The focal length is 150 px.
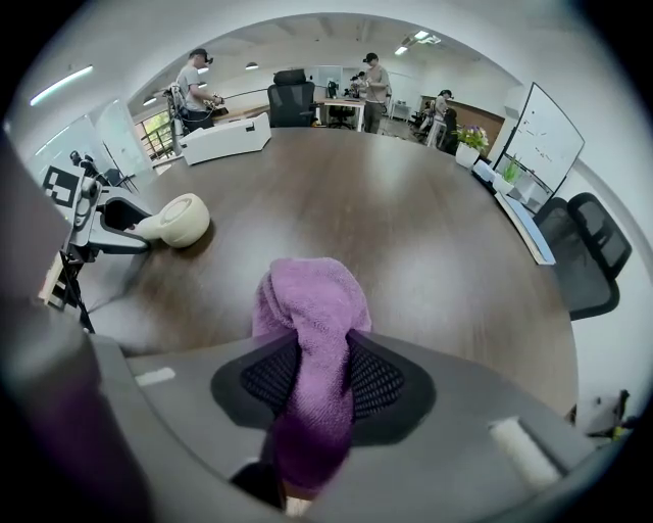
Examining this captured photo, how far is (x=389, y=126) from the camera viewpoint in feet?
12.257

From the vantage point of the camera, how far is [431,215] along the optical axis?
21.1 centimetres

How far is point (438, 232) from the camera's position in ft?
0.625

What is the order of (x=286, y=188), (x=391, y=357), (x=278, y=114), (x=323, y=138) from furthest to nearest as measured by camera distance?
1. (x=278, y=114)
2. (x=323, y=138)
3. (x=286, y=188)
4. (x=391, y=357)

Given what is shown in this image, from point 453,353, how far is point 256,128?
54.8 cm

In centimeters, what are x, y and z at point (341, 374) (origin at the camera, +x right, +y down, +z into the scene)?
(1.1, 8.5, 9.4)

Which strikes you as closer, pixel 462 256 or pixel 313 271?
pixel 313 271

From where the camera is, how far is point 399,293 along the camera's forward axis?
14.0cm

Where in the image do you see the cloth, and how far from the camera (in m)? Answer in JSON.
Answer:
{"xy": [311, 307], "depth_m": 0.102}

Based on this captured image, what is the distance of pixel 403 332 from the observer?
0.120m

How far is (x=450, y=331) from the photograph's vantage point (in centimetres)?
11.7

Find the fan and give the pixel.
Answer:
(182, 220)

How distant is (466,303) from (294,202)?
0.254 metres

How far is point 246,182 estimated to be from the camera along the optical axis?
9.97 inches

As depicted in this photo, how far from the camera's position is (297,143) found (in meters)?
0.378

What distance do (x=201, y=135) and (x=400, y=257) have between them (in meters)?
0.544

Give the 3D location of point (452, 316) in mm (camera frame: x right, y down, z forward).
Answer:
(128, 61, 125)

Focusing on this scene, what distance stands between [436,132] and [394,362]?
4.193m

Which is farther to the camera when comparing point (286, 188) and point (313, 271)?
point (286, 188)
